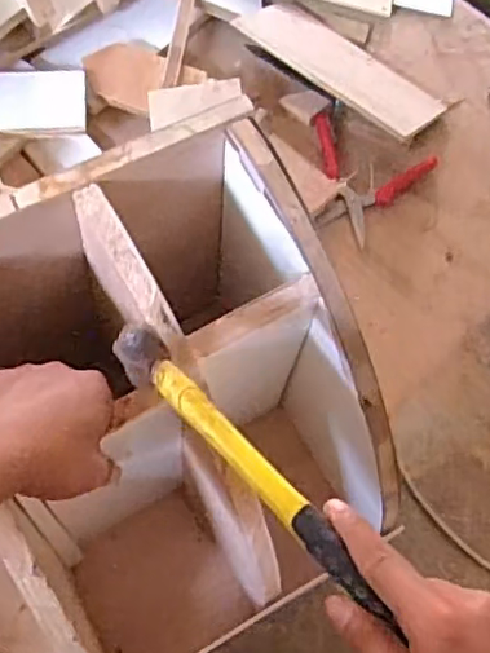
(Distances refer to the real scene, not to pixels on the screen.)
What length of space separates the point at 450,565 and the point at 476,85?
3.216 feet

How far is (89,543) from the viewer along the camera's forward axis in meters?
0.701

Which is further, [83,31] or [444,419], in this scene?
[444,419]

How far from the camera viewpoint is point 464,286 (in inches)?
34.87

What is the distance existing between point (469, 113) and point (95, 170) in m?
0.626

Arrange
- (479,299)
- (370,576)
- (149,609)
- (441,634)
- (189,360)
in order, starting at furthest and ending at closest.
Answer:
(479,299) > (149,609) > (189,360) > (370,576) > (441,634)

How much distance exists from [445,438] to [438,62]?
2.822 ft

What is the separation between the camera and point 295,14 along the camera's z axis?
1009mm

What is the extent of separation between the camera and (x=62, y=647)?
0.521 meters

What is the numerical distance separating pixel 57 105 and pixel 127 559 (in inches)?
21.05

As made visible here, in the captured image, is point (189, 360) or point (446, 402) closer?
point (189, 360)

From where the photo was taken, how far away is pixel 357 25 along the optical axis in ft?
3.366

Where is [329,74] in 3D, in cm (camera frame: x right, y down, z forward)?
(10.4, -31.3, 94.3)

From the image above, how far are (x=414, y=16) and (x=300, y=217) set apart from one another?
643 mm

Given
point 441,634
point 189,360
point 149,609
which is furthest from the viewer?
point 149,609

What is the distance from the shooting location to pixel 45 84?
0.925 meters

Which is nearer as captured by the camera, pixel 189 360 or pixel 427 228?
pixel 189 360

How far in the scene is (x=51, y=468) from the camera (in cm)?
44.3

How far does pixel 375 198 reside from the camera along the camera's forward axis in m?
0.921

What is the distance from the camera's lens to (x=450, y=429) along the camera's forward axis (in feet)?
5.364

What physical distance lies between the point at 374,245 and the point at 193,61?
1.177ft

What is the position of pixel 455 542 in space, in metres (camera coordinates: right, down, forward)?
(0.428, 0.438, 1.575)

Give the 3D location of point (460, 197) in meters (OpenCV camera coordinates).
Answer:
(0.260, -0.156, 0.920)
